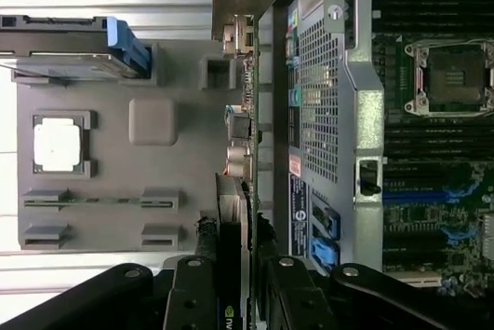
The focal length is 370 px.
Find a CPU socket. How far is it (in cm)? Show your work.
Position in the image: (455, 84)
Endpoints: (454, 40), (454, 116)
Size in pixels = 116 - 40 = 76 px
Actual size ≈ 7.4 cm
Depth = focal length · actual size / size in pixels = 370 · 7.4 / 76 = 36.0 cm
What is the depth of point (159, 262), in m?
0.369
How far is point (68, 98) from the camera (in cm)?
35.3
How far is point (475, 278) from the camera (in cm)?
36.6
